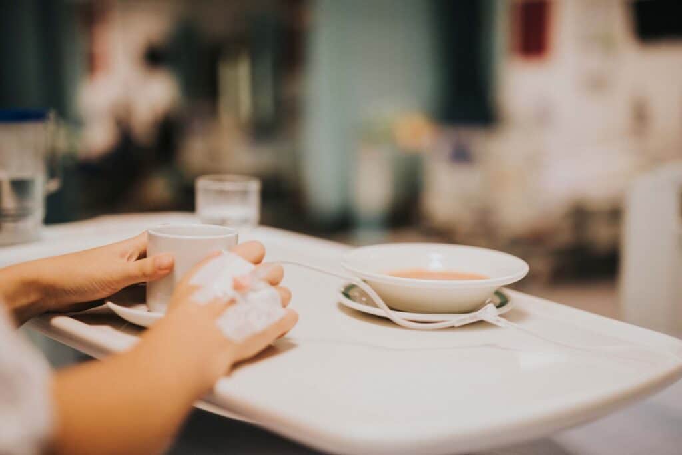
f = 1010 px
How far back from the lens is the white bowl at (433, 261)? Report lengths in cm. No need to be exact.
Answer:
102 centimetres
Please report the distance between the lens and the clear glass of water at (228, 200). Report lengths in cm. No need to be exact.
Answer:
124 centimetres
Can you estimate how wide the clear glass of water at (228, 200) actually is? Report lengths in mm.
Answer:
64 millimetres
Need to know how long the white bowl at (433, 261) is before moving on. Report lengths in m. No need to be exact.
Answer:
0.17 metres
